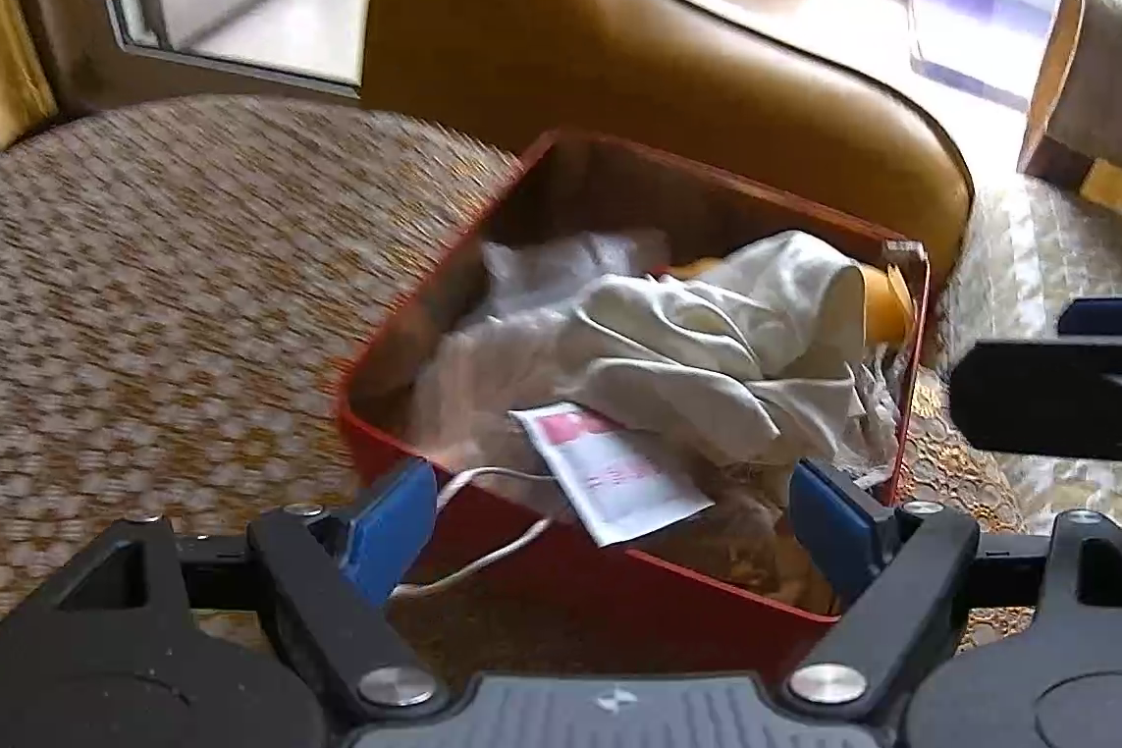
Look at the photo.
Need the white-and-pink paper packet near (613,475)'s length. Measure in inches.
Maybe 1.7 inches.
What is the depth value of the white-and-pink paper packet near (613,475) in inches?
7.9 inches.
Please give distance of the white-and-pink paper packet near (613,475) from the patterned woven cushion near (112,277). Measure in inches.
About 11.4 inches, straight-line.
